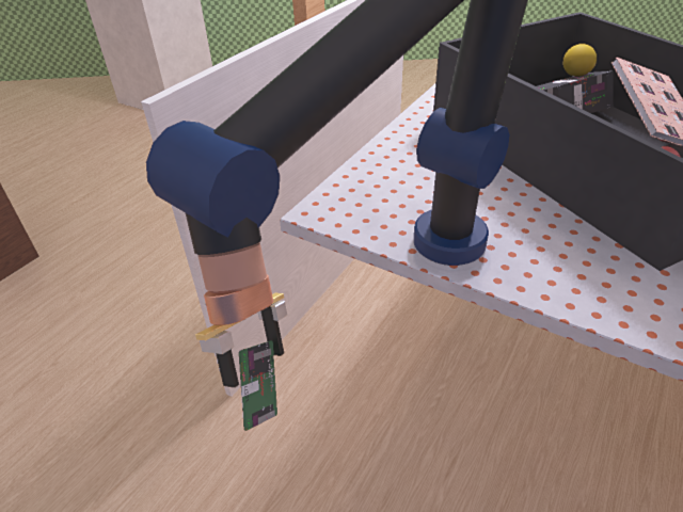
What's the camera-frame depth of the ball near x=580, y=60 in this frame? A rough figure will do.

approx. 111 cm

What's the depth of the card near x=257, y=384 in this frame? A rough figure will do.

approx. 56 cm

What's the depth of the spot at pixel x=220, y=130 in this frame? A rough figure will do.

approx. 50 cm

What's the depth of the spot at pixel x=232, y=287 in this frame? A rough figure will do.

approx. 51 cm

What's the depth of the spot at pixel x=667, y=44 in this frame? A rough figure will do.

approx. 106 cm

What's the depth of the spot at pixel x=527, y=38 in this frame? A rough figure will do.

approx. 118 cm

